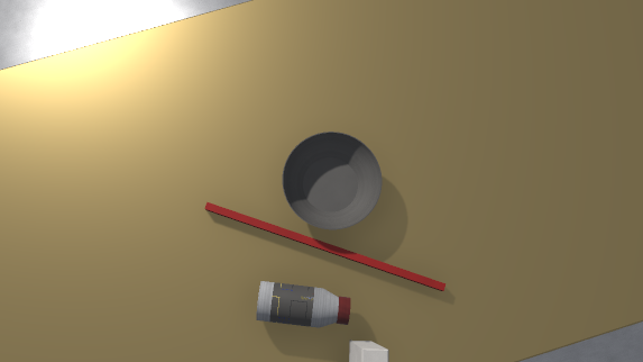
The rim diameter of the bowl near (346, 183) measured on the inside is 11 cm.
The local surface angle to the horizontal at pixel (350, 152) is 47 degrees.
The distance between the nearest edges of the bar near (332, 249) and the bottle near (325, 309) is 4 cm.
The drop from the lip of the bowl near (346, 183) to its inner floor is 3 cm.
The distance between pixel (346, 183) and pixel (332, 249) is 8 cm.
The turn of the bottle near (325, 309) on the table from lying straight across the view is 6 degrees.
